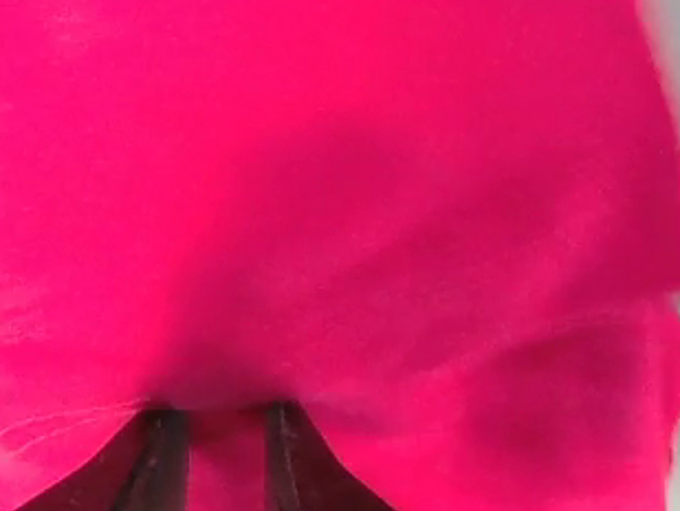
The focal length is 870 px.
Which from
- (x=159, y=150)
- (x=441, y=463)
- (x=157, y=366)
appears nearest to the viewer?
(x=159, y=150)

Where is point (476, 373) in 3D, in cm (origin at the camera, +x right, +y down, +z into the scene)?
(2.4, 2.1, 15.6)

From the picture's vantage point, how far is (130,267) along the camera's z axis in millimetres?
131

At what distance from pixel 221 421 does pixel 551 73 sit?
0.078 meters

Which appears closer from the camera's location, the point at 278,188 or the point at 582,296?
the point at 278,188

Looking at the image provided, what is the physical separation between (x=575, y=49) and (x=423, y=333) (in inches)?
1.97

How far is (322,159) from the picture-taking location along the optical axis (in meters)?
0.126

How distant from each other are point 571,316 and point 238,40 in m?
0.076

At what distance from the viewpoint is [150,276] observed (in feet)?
0.436

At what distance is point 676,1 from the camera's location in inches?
4.88

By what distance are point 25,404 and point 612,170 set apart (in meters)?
0.103

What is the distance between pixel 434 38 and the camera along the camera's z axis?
119 mm

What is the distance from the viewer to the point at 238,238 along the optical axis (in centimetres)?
13.1

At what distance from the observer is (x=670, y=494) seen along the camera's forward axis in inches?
7.95

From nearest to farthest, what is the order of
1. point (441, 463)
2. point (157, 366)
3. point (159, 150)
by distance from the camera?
point (159, 150)
point (157, 366)
point (441, 463)

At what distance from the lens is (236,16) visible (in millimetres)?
112

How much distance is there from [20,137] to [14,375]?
0.043 metres

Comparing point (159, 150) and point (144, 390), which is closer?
point (159, 150)

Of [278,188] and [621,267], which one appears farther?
[621,267]

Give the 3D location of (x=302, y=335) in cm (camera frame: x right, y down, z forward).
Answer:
(-0.6, 1.3, 14.2)

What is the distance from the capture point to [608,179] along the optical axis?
138mm

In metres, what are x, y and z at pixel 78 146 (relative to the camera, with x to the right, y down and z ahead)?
(-0.037, -0.015, 0.120)
